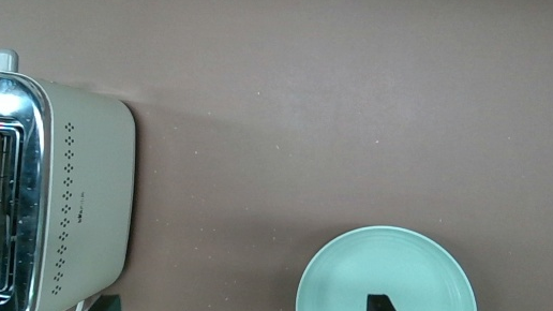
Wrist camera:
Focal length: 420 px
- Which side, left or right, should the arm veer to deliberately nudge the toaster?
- Left
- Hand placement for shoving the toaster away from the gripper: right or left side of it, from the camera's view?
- Right
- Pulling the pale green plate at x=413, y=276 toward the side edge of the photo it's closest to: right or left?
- Right
